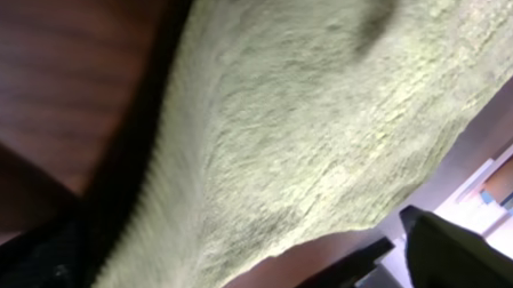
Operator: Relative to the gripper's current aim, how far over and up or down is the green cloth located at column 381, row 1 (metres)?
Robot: 0.042 meters right / 0.049 meters up
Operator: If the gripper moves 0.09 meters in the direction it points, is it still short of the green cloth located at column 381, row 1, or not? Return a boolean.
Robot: False
